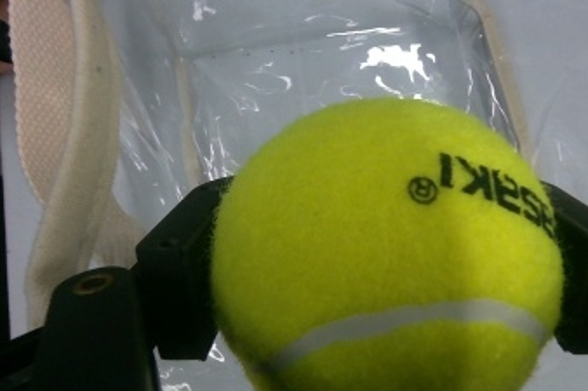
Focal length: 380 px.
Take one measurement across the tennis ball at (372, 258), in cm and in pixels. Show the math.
Actual span ≈ 6.5 cm
Endpoints: (213, 258), (559, 258)
Span in pixels = 559 - 213 = 346 px
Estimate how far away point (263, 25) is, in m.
0.293
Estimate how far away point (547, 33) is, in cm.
29.5
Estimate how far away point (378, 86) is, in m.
0.287
